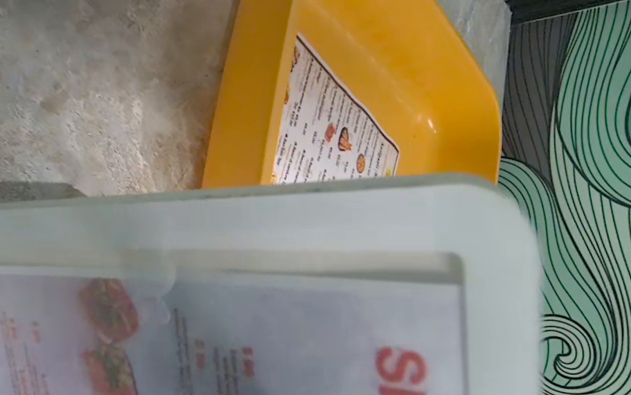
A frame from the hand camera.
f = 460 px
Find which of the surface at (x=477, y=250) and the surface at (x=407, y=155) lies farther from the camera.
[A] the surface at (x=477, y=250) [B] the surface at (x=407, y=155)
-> [B]
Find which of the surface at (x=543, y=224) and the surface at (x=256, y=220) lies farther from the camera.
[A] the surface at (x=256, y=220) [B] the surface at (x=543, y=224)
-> [B]
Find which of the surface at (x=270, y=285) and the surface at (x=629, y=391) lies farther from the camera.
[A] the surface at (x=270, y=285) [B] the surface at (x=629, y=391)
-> [B]
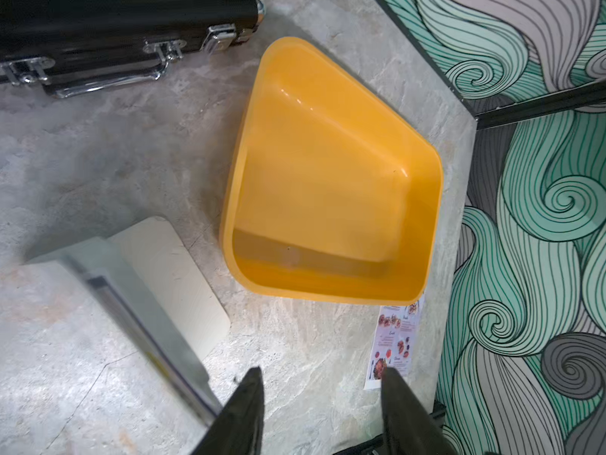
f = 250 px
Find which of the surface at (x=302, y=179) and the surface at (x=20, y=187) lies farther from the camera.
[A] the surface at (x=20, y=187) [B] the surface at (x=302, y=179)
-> [B]
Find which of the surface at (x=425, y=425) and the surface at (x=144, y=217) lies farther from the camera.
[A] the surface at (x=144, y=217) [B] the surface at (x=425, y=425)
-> [A]
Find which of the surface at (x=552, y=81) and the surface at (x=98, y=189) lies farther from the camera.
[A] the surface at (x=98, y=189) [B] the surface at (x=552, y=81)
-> [B]
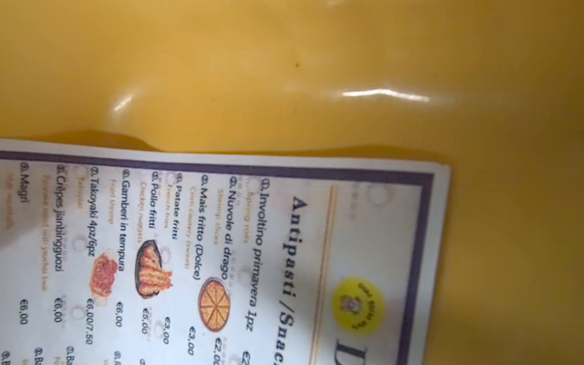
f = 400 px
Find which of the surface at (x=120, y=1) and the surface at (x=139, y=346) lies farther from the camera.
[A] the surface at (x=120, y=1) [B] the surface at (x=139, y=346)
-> [B]
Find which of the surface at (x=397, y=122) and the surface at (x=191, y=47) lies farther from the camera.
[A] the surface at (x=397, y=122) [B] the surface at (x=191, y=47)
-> [B]
